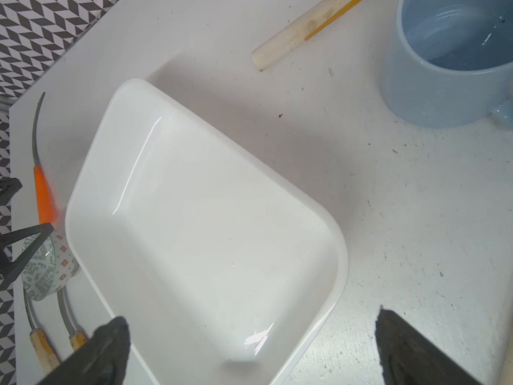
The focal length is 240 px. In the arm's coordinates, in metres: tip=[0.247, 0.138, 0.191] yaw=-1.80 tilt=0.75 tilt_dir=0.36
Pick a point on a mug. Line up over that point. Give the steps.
Mug: pixel (466, 35)
Spot straight below the gripper: (316, 263)
Offset right in the image ≈ 0.128 m
Offset up in the image ≈ 0.184 m
Image right, in the arm's axes = (cos(yaw), sin(yaw)) = (cos(-1.80), sin(-1.80)) = (-0.227, -0.974)
Image up, in the arm's axes = (-sin(yaw), cos(yaw)) = (0.974, -0.227)
Move = offset right × image right + offset up × image up = 0.128 × (-0.227, -0.974) + 0.184 × (0.974, -0.227) = (0.150, -0.166) m
Target = tip + move = (0.247, 0.138) + (0.150, -0.166) = (0.397, -0.028) m
Distance to move = √(0.150² + (-0.166)²) = 0.224 m
Lined up already (within 0.02 m)? 0.224 ≥ 0.02, so no
